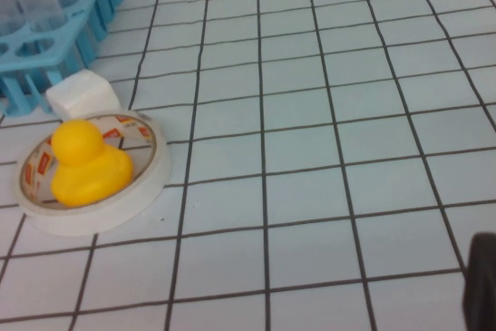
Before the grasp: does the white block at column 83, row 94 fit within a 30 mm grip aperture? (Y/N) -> N.
